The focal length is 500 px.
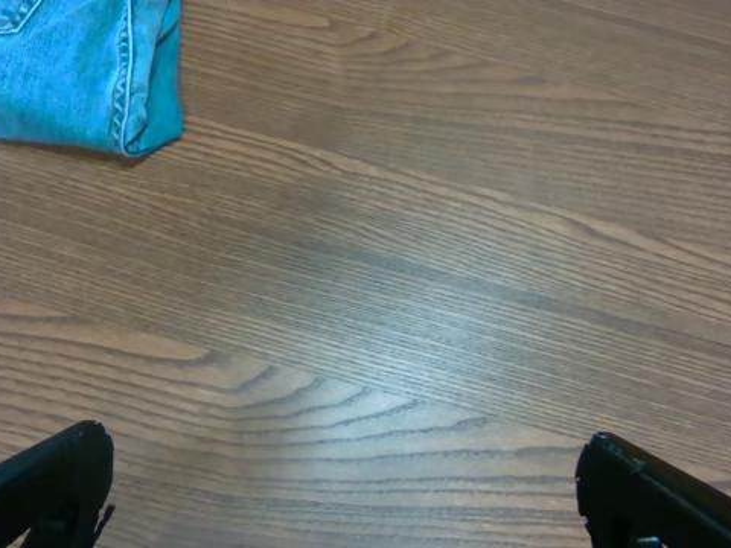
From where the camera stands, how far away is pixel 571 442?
1.061ft

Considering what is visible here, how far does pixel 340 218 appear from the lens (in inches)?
13.76

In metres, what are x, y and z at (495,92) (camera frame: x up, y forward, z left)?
(0.148, 0.404, -0.105)

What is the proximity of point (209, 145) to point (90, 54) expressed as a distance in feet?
0.303

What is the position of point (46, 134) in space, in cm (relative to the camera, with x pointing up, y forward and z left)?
(9.2, 31.6, 21.0)

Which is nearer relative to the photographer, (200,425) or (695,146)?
(200,425)

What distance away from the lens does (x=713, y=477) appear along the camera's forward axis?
0.330m

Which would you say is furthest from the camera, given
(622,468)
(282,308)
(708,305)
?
(708,305)

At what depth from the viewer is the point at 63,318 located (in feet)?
0.989

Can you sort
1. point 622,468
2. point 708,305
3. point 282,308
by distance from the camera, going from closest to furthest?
point 622,468, point 282,308, point 708,305

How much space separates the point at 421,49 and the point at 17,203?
32.2 cm

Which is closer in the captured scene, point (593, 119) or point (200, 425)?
point (200, 425)

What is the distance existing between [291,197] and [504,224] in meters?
0.156

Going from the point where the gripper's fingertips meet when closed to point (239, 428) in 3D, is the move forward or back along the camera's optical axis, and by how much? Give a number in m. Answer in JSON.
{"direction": "forward", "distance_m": 0.202}

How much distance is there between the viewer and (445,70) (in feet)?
1.325

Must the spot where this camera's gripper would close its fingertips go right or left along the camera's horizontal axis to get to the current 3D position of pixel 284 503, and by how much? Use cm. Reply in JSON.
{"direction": "left", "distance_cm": 4.4}

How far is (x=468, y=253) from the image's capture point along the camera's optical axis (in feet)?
1.165

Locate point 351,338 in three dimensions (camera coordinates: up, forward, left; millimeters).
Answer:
(-42, 324, 10)

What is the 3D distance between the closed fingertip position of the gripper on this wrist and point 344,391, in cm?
22.2

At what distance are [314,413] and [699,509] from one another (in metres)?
0.257

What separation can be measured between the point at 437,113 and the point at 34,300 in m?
0.313

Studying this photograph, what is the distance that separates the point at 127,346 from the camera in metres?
0.302

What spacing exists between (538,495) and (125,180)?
342mm

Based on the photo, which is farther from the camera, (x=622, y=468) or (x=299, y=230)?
(x=299, y=230)

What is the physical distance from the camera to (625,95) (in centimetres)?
42.2

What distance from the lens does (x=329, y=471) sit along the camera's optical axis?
0.974ft

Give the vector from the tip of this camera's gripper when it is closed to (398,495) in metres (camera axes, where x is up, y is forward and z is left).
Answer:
(-0.100, 0.203, -0.024)
